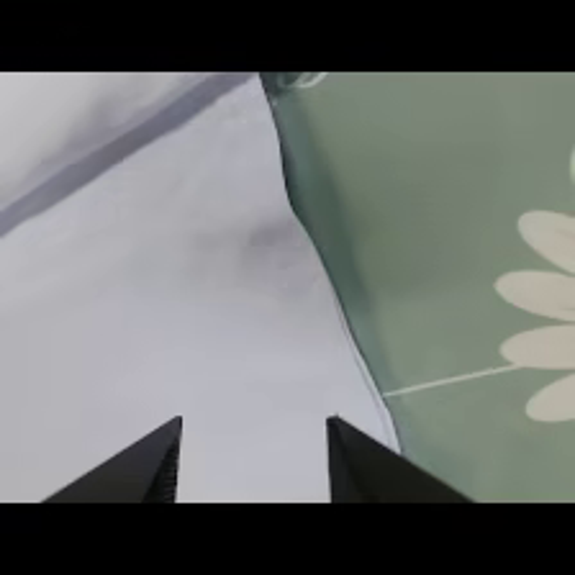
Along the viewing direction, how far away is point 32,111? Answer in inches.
10.8 inches
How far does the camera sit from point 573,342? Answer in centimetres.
19.0 centimetres
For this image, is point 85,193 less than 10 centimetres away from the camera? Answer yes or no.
No
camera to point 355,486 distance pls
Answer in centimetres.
16.3 centimetres
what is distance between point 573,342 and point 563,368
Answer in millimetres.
9 millimetres
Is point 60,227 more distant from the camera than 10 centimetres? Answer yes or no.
Yes
